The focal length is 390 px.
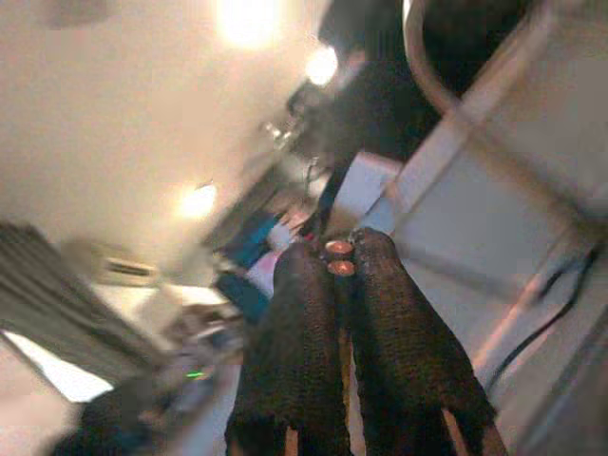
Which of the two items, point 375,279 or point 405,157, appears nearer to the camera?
point 375,279

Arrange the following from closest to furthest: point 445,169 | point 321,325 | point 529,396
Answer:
point 321,325 < point 529,396 < point 445,169

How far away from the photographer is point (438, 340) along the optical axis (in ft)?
0.208

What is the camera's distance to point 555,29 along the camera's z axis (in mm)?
490

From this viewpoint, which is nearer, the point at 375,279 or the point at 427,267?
the point at 375,279

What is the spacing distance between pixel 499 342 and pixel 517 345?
1.8 cm

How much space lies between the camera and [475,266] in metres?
0.443

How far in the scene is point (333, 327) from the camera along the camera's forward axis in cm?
6.9

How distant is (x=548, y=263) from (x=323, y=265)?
0.451 metres

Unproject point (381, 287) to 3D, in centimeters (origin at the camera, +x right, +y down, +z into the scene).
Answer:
(1.4, 1.1, 7.4)

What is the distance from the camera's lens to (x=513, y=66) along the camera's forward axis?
470 millimetres

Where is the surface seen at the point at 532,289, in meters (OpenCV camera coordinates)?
(0.257, 0.065, 0.438)

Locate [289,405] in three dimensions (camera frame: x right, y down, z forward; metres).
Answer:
(-0.003, 0.025, 0.056)

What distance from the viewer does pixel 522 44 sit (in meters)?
0.475

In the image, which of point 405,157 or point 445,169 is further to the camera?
point 405,157

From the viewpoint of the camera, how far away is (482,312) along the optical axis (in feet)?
1.434

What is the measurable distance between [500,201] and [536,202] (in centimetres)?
4.3

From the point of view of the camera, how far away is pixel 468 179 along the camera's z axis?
1.501 ft

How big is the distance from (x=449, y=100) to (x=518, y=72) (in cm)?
13.7

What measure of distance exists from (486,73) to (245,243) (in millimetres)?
363

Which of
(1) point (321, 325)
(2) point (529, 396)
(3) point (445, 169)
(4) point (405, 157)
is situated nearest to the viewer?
(1) point (321, 325)

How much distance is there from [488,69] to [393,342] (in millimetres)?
494

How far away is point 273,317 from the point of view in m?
0.065
